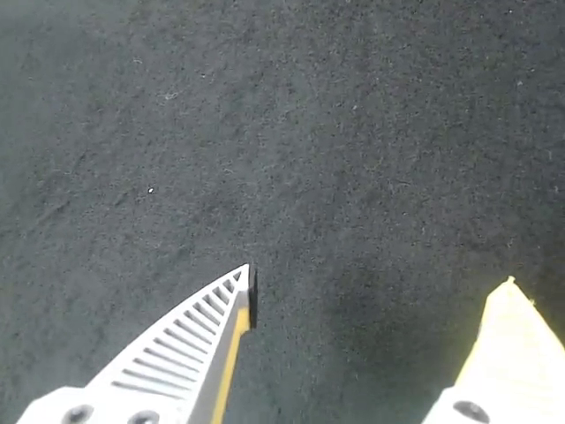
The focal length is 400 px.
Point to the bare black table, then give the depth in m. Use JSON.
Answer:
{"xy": [265, 133], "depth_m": 0.191}

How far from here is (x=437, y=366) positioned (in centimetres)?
15.5

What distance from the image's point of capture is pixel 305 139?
18.7 centimetres

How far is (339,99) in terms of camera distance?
0.19m

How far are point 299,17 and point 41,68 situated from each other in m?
0.14

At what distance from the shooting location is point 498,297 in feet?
0.33

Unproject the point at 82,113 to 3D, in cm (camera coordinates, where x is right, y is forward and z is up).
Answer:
(-9.9, 21.0, 4.8)

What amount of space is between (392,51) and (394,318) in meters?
0.12

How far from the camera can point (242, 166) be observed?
189mm

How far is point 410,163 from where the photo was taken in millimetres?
176

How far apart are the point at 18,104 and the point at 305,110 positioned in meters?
0.16

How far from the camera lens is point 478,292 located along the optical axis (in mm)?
159

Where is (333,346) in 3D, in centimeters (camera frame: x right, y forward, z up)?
(2.4, 16.3, -5.7)

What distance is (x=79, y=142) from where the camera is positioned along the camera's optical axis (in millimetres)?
206

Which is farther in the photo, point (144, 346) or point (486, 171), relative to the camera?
point (486, 171)

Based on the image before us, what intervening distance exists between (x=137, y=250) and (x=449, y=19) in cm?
18.2

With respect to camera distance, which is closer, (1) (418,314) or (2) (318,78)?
(1) (418,314)
